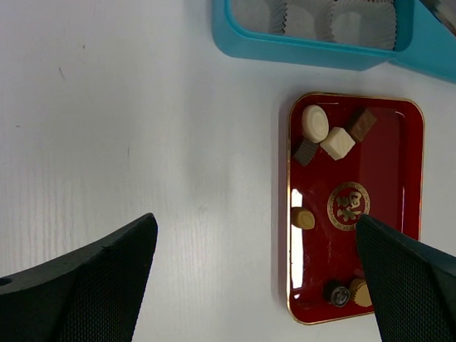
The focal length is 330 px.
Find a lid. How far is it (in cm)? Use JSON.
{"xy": [427, 48], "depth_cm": 38.2}
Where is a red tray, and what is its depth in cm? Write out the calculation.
Position in the image: (380, 173)
Endpoints: (353, 315), (356, 96)
Span in the image = √((356 − 353)² + (315 − 96)²) = 219 px
Real span ≈ 23.7 cm
Depth = focal length × real span ÷ span in the image = 330 × 23.7 ÷ 219 = 35.7 cm
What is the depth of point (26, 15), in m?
0.26
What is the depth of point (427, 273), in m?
0.09
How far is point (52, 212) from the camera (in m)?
0.27
